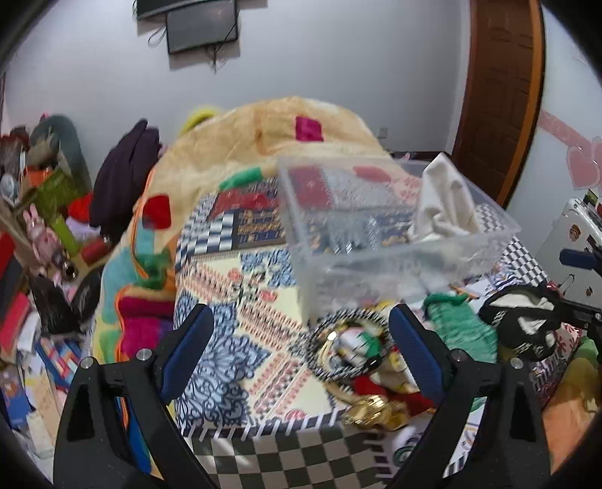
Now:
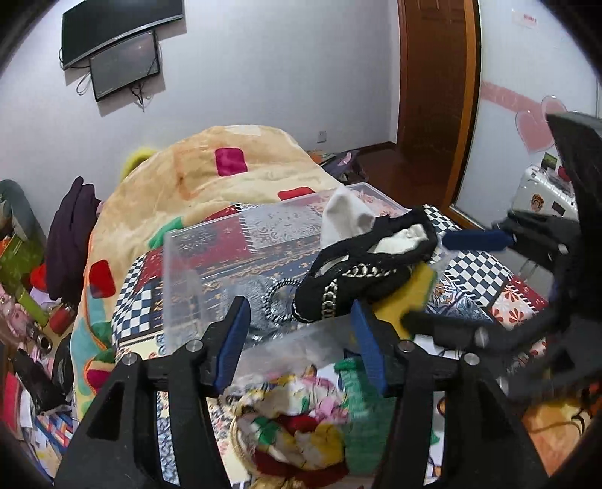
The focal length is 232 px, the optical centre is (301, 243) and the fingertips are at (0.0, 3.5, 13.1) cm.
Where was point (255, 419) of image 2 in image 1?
[361, 333]
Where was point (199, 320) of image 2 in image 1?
[293, 244]
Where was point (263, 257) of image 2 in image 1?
[346, 212]
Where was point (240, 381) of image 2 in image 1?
[333, 303]
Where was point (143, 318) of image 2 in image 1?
[224, 239]
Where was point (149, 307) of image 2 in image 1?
[231, 230]
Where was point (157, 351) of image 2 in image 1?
[239, 269]
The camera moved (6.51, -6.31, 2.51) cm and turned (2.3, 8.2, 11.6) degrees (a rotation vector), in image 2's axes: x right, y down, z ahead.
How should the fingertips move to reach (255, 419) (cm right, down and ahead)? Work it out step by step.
Same point in image 1: (361, 333)
Lens distortion: too large to triangulate
Estimated depth ≈ 12.7 cm
Right of the camera ≈ -3.3 cm
Down from the camera ≈ 12.5 cm
From the fingertips = (right, down, depth) - fingertips = (-3.3, 12.5, 12.7) - (0.0, 3.5, 13.1) = (-3.3, 9.0, -0.4) cm
Would the fingertips close on that exact spot? no
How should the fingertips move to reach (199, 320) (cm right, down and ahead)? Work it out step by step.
Same point in image 1: (293, 244)
Lens distortion: too large to triangulate
Estimated depth ≈ 21.5 cm
Right of the camera ≈ -10.7 cm
Down from the camera ≈ 8.0 cm
From the fingertips = (right, down, depth) - fingertips = (-10.7, 8.0, 21.5) - (0.0, 3.5, 13.1) = (-10.7, 4.5, 8.4) cm
Would the fingertips close on that exact spot? no
